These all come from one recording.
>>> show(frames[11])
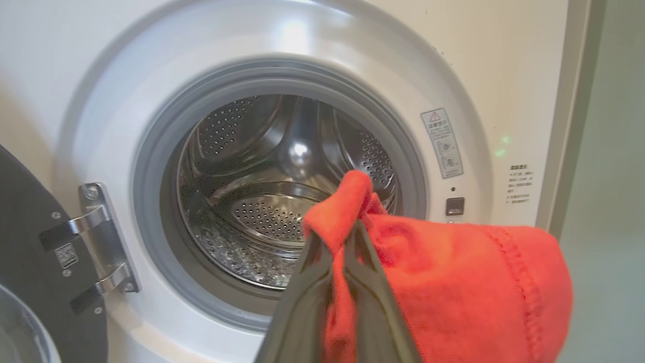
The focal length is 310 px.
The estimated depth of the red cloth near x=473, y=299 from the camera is 78 millimeters.
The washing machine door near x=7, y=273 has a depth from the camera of 253 millimeters.
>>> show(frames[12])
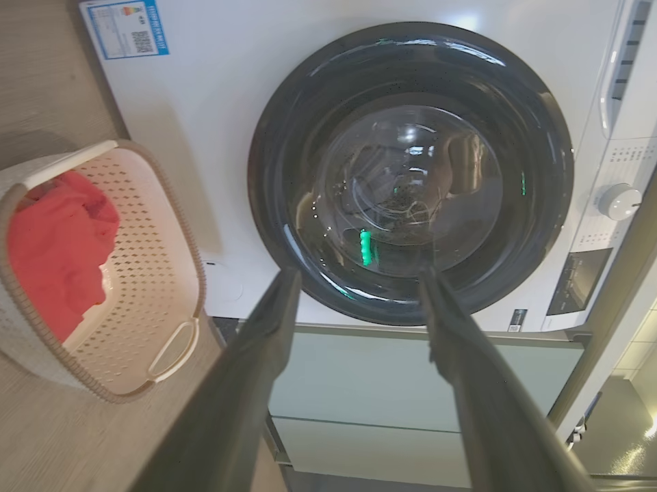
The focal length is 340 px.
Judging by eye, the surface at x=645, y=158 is 410 millimeters from the camera.
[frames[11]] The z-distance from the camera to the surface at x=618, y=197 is 339 millimeters.
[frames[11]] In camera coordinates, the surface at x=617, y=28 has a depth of 278 millimeters.
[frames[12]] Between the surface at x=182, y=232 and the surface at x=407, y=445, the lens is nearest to the surface at x=182, y=232.
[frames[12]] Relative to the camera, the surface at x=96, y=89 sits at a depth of 543 millimeters.
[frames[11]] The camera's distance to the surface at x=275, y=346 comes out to 60 millimeters.
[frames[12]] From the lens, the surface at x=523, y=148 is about 424 millimeters away.
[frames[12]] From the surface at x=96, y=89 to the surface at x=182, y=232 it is 258 millimeters.
